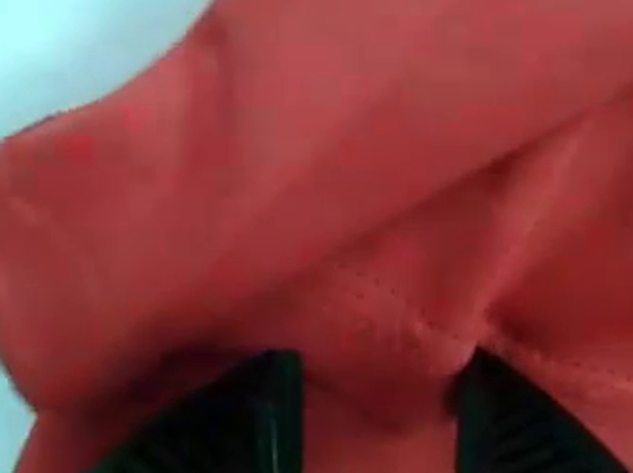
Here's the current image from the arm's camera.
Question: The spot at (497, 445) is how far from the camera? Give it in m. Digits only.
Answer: 0.109

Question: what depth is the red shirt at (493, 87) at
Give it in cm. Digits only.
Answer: 11.9

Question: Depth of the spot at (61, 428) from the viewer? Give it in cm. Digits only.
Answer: 14.3

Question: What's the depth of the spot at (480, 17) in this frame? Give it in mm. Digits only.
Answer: 116

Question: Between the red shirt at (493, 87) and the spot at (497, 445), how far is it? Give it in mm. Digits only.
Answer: 49

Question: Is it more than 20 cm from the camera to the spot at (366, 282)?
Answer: No

